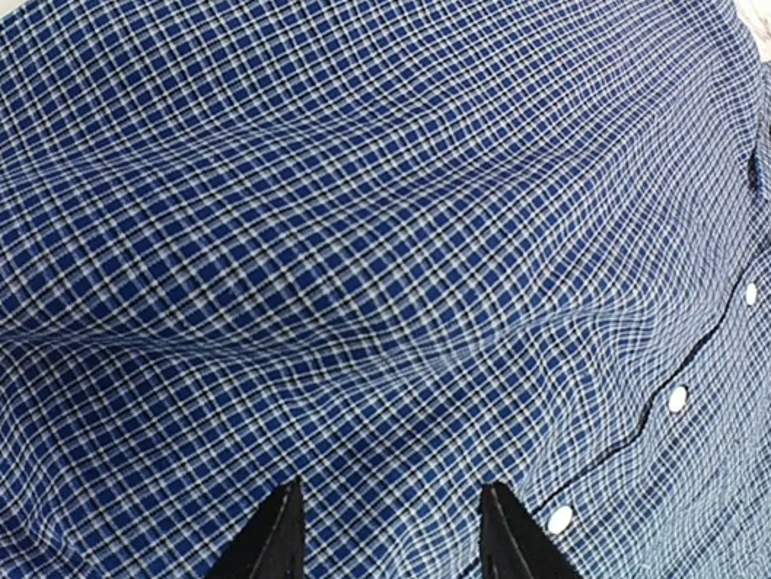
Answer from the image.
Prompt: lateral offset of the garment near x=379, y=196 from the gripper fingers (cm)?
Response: Left: 0.3 centimetres.

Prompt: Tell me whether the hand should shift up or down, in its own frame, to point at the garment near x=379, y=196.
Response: Up.

